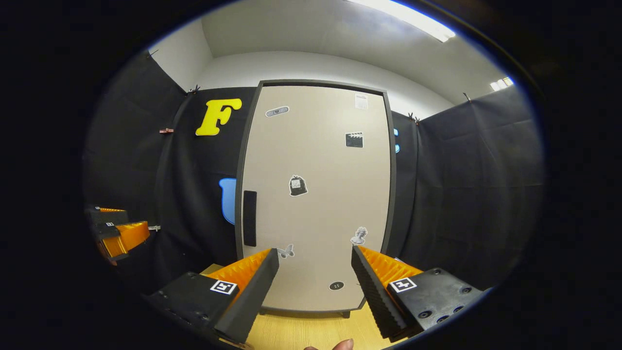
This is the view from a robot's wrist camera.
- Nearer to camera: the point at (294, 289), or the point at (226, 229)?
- The point at (294, 289).
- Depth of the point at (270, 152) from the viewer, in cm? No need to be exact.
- Approximately 36 cm.
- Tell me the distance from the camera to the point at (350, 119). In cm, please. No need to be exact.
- Approximately 37 cm.
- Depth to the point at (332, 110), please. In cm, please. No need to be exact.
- Approximately 37 cm.
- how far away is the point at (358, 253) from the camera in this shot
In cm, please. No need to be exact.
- Approximately 12 cm.
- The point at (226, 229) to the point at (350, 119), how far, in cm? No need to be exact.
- Approximately 87 cm.
